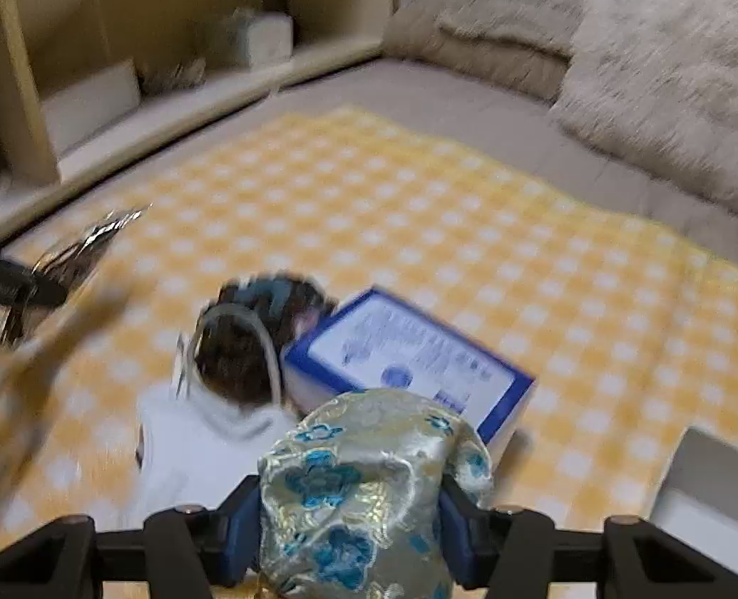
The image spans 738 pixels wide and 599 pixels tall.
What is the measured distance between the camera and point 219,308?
0.310 meters

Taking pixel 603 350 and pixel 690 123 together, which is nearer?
pixel 603 350

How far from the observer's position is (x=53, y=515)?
0.240 m

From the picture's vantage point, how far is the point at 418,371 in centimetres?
27.7

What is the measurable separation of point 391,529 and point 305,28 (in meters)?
1.093

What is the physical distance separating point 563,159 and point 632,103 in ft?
0.418

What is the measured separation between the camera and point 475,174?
570 millimetres

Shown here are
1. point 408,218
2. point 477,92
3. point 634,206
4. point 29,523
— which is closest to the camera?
point 29,523

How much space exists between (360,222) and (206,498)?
30.9 centimetres

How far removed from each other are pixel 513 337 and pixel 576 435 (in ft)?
0.316

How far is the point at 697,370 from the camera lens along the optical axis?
0.349 meters

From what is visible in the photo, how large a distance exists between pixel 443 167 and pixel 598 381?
1.042ft

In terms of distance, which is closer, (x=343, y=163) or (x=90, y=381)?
(x=90, y=381)

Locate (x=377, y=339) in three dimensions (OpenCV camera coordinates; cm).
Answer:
(0.5, 2.2, 29.3)

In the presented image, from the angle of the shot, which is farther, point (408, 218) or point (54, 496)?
point (408, 218)

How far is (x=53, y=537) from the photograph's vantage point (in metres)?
0.071

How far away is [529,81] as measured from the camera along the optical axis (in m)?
0.782

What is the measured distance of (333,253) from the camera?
1.467 ft

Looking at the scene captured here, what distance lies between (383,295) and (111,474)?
0.639 feet

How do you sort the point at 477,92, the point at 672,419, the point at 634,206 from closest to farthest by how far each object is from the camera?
the point at 672,419 → the point at 634,206 → the point at 477,92

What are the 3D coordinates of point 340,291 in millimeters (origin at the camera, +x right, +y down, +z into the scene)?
(-22, -6, 411)

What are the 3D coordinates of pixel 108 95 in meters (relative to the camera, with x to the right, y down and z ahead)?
(-0.337, -0.277, 0.603)

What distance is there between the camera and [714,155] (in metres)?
0.536
